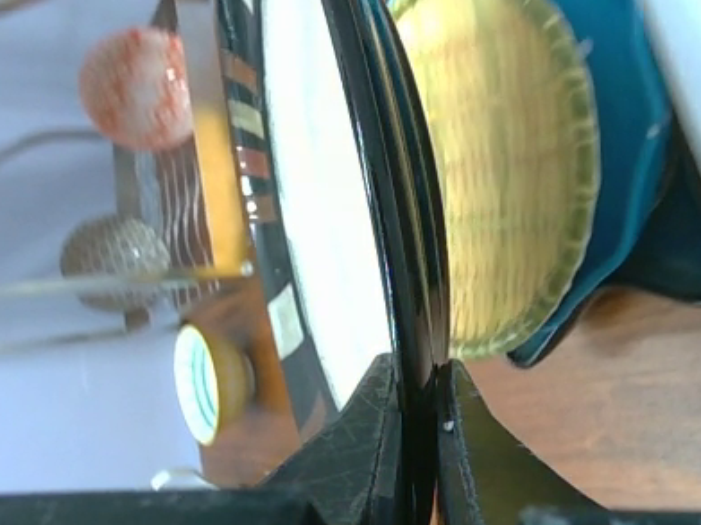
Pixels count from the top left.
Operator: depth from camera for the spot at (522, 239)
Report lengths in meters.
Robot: It's roughly 0.291 meters from the lens.
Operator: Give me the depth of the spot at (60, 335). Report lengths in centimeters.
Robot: Around 90.8 centimeters.
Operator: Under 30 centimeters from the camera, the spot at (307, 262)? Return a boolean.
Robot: True
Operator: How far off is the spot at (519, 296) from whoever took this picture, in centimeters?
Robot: Approximately 29.1 centimeters.
